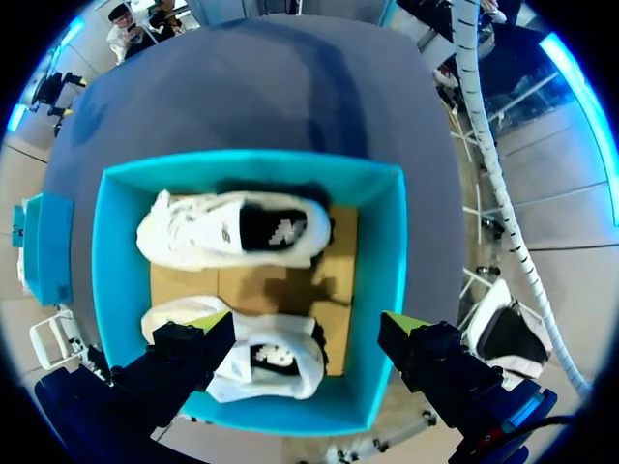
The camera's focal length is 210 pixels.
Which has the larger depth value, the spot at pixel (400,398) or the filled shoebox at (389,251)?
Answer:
The spot at pixel (400,398).
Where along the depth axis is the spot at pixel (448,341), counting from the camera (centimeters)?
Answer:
Roughly 6.0cm.
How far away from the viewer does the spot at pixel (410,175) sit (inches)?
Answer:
Roughly 12.8in.
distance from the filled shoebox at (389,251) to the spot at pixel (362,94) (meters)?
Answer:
Roughly 0.338m.
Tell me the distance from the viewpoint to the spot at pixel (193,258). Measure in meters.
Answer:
Roughly 0.213m.
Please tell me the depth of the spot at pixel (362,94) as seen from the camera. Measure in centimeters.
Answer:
Roughly 33.4cm.
